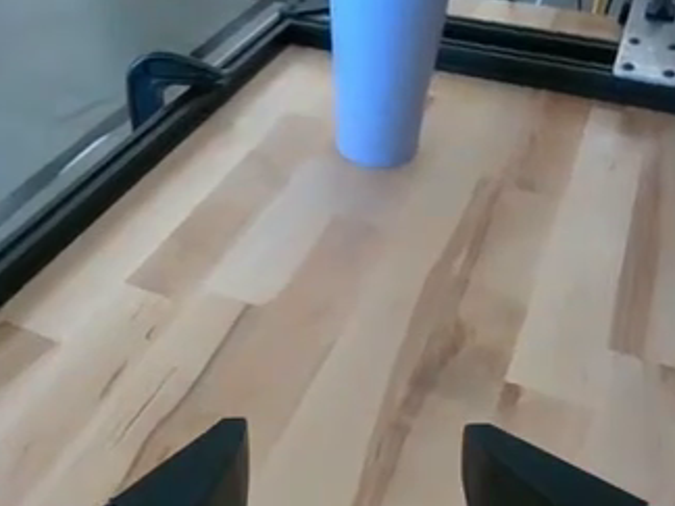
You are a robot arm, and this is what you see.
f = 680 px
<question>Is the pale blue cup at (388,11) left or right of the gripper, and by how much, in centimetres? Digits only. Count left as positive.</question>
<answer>-4.3</answer>
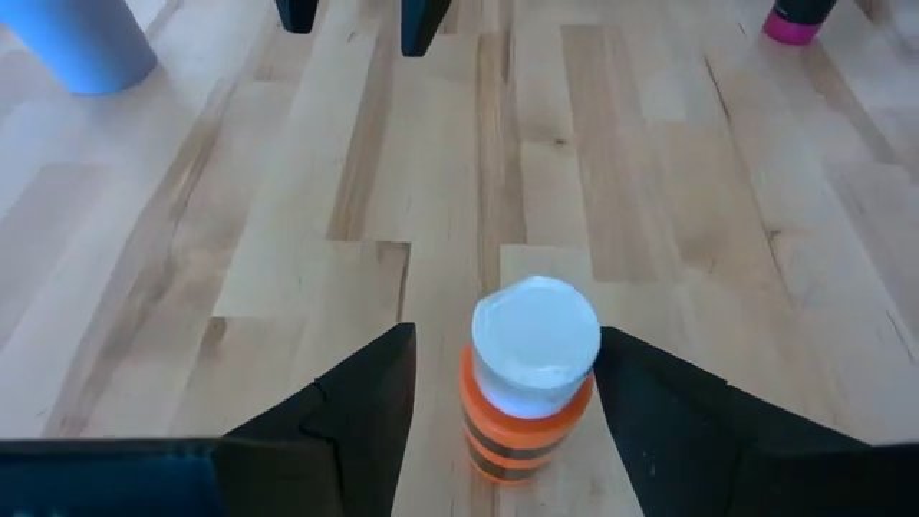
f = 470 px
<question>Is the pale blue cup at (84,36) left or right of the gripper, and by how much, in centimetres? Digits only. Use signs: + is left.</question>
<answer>23.7</answer>
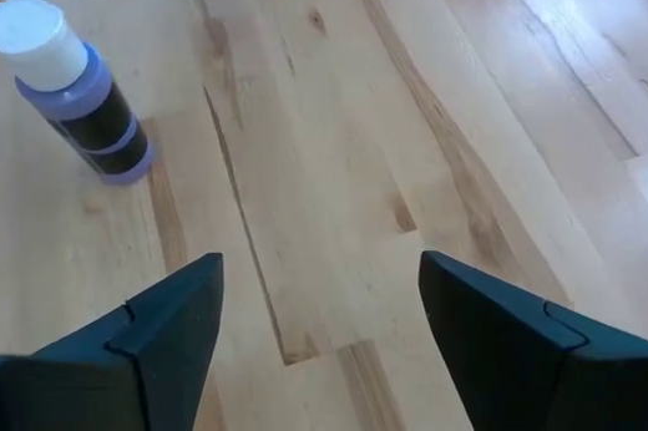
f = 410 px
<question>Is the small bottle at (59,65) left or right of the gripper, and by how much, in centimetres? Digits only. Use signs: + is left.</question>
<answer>9.4</answer>
